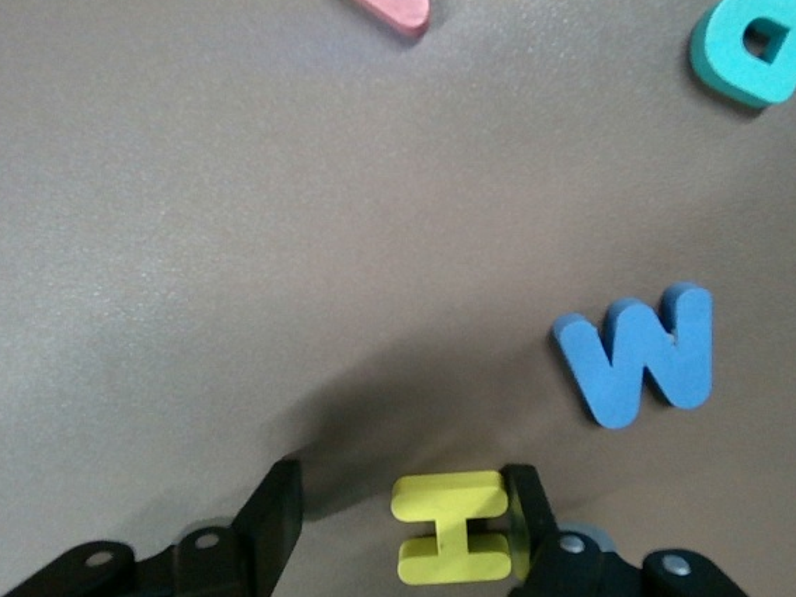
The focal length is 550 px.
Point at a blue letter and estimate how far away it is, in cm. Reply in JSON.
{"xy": [675, 356], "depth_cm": 13.7}
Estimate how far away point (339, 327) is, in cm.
14.1
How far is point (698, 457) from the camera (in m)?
0.150
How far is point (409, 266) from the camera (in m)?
0.138
